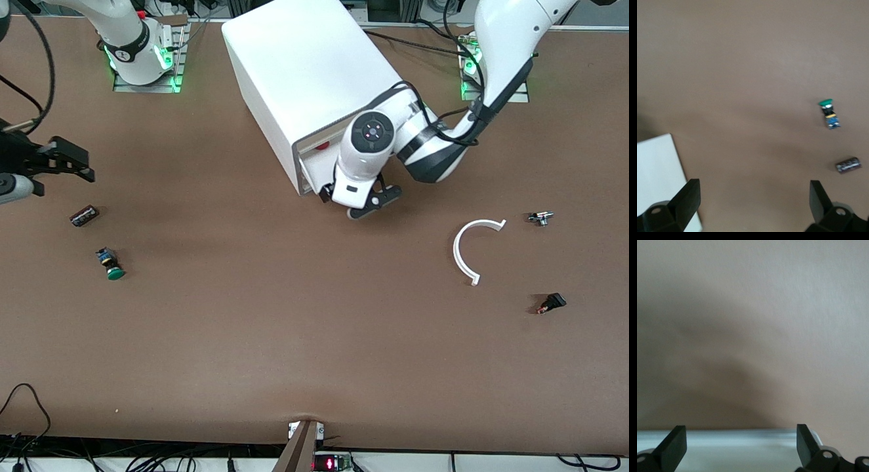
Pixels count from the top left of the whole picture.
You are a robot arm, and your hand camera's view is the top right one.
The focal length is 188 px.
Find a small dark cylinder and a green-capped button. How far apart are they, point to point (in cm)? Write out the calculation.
Small dark cylinder: pixel (849, 165), depth ≈ 51.6 cm
Green-capped button: pixel (828, 113), depth ≈ 50.3 cm
Difference across the image ≈ 15.5 cm
Depth difference = 51.6 - 50.3 = 1.3 cm
Distance = √(difference across the image² + depth difference²) = √(15.5² + 1.3²) = 15.6 cm
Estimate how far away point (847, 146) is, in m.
0.53
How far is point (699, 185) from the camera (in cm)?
15.2
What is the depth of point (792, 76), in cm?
52.9
